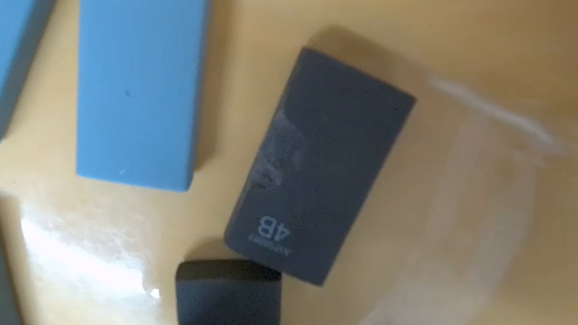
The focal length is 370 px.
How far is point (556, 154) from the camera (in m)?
0.08
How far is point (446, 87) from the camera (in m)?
0.08
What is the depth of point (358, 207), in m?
0.08
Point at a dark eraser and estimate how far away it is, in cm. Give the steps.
Position in the image: (343, 113)
Edges: (269, 266), (360, 71)
Size in pixels = √((360 − 269)² + (266 − 71)²) = 215 px
Physical size ≈ 4.2 cm
Depth = focal length × physical size / size in pixels = 370 × 4.2 / 215 = 7.2 cm
